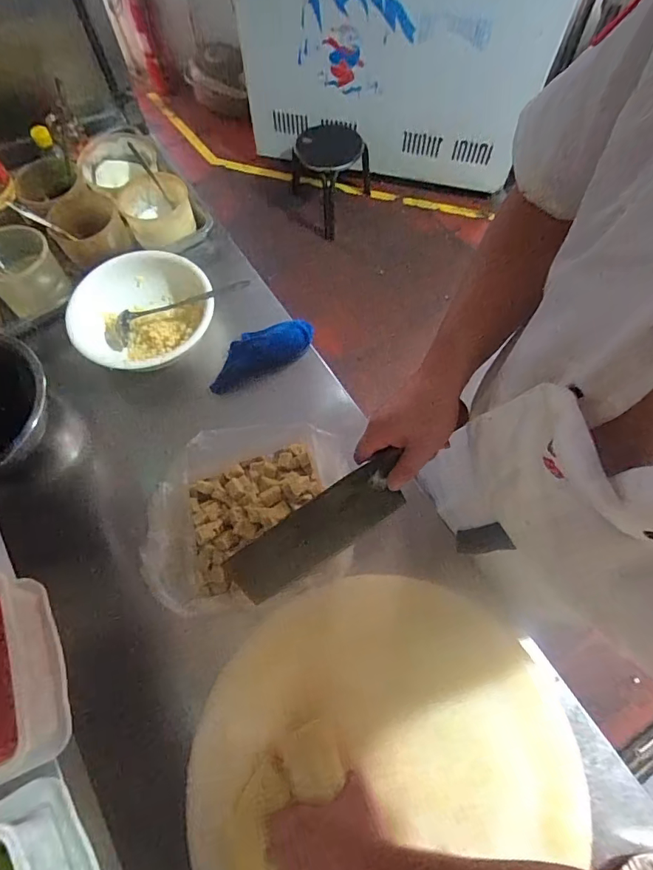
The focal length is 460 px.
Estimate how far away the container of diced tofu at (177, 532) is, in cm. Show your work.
Edge pixels: (140, 549), (354, 549)
Actual size ≈ 30.7 cm
Apparent size = 354 - 140 = 214 px
Depth = focal length × actual size / apparent size = 460 × 30.7 / 214 = 66.0 cm
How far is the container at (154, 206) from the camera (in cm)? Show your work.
Edge pixels: (140, 175), (177, 243)
Actual size ≈ 15.8 cm
Apparent size = √((177 - 140)² + (243 - 175)²) = 77 px
Depth = focal length × actual size / apparent size = 460 × 15.8 / 77 = 94.4 cm
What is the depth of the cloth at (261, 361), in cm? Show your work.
Edge pixels: (210, 387), (313, 339)
Actual size ≈ 21.2 cm
Apparent size = √((313 - 210)² + (387 - 339)²) = 114 px
Depth = focal length × actual size / apparent size = 460 × 21.2 / 114 = 85.5 cm
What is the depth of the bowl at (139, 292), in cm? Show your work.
Edge pixels: (65, 310), (214, 310)
Actual size ≈ 27.1 cm
Apparent size = 214 - 65 = 149 px
Depth = focal length × actual size / apparent size = 460 × 27.1 / 149 = 83.7 cm
